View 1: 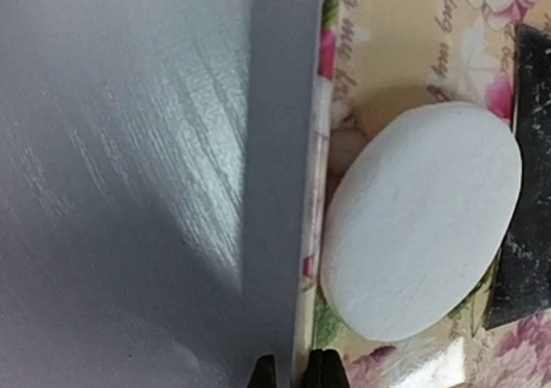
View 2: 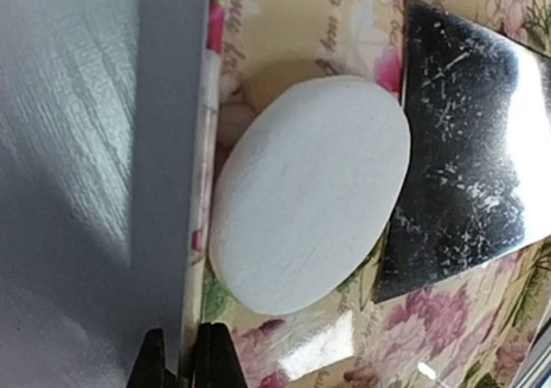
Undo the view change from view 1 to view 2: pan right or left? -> left
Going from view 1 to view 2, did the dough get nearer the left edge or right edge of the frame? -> left edge
